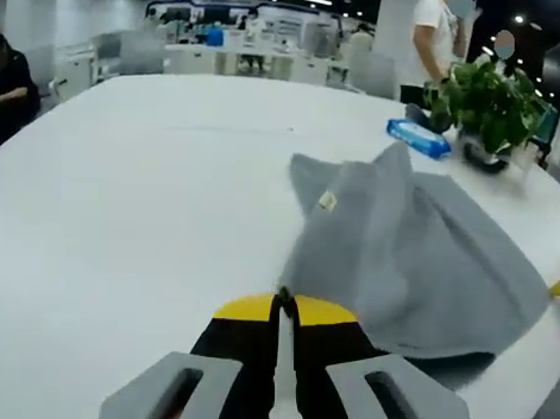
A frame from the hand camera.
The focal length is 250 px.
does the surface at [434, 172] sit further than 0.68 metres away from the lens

No

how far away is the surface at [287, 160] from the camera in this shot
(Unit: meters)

The surface at [287, 160] sits 0.375 metres from the camera.

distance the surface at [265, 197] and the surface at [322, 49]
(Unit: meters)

The 3D distance between the surface at [265, 197] and the surface at [322, 49] comes to 3.447 metres.

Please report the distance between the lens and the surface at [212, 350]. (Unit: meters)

The surface at [212, 350] lies at roughly 0.067 metres from the camera.

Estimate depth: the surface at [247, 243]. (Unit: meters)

The range from the camera to the surface at [247, 243] is 0.233 metres.

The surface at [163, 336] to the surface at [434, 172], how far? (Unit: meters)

The distance of the surface at [163, 336] from the surface at [434, 172] is about 0.520 metres.

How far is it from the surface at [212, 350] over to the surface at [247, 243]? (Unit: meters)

A string stretched from the surface at [212, 350] to the surface at [247, 243] would measure 0.167 metres.

